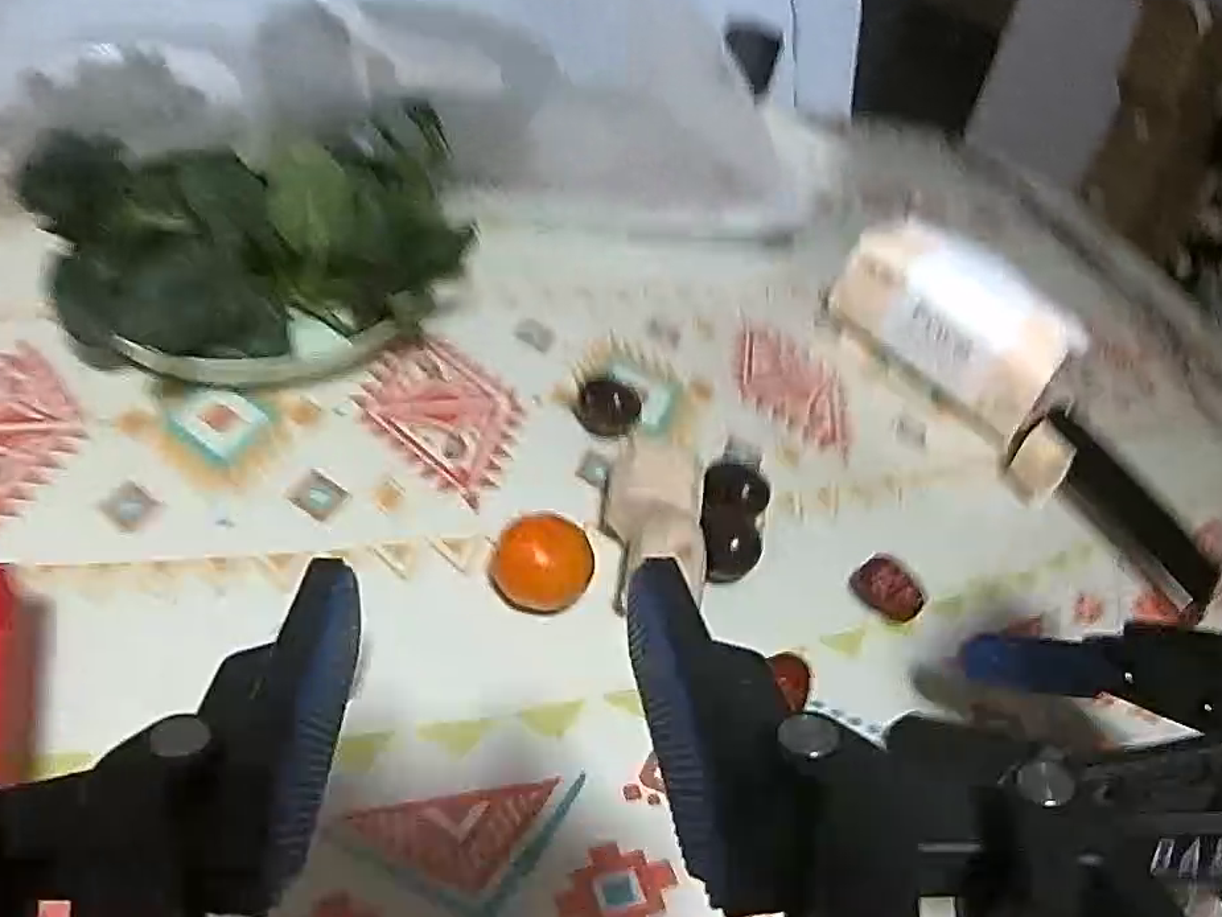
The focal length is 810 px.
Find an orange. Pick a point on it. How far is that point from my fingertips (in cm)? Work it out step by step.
Where the fingertips would meet: at (493, 580), depth ≈ 13.1 cm
Orange: at (540, 567), depth ≈ 25.4 cm
Forward = object depth - fingertip depth = 25.4 - 13.1 = 12.3 cm
Right of the fingertips ≈ 1.5 cm
Down from the fingertips ≈ 2.9 cm
Straight-line distance = sqrt(forward^2 + right^2 + down^2) = sqrt(12.3^2 + 1.5^2 + 2.9^2) = 12.7 cm
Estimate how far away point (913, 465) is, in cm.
36.2
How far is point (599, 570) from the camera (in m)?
0.287
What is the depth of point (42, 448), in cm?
27.9
